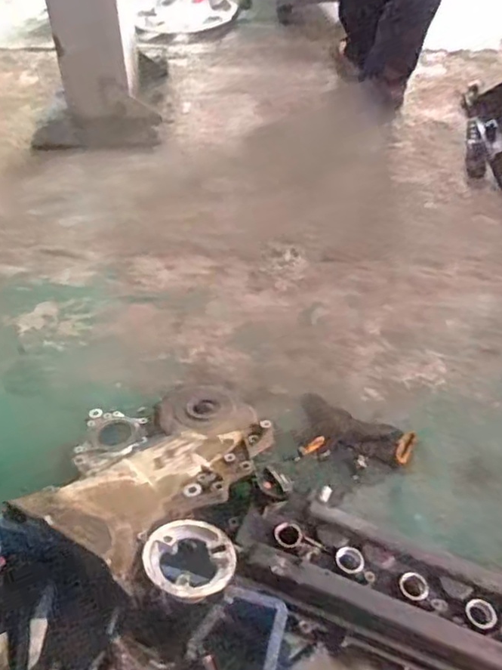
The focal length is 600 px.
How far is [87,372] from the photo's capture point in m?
1.115

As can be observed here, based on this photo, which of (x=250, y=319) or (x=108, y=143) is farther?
(x=108, y=143)

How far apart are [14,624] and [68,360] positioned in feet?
1.673

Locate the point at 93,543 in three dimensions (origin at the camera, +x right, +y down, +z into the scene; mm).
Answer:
(-197, 262, 724)

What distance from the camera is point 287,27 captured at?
203.6cm

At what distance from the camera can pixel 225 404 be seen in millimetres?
1019

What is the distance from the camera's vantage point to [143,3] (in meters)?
2.491

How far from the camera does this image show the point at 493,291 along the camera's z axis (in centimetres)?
133.0

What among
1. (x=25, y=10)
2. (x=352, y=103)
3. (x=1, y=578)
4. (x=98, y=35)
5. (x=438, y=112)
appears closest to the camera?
(x=1, y=578)

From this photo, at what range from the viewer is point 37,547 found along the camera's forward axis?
0.796m

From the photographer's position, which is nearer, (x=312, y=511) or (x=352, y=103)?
(x=312, y=511)

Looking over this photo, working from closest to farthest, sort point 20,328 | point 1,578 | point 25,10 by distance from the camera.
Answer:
1. point 1,578
2. point 20,328
3. point 25,10

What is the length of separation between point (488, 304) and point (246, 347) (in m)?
0.520

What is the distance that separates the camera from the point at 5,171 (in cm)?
163.0

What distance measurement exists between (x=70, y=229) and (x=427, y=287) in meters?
0.882

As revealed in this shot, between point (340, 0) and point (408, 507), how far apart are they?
1.487 m

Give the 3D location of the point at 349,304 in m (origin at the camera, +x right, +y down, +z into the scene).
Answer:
(0.205, -0.061, 1.317)

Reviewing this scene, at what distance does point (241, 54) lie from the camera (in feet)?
6.624

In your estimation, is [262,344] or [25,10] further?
[25,10]

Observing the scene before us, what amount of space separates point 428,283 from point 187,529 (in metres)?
0.816

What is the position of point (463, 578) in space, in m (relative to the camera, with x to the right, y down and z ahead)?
(0.288, 0.334, 0.828)

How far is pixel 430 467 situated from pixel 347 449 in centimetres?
15.0

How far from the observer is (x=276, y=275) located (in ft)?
4.377
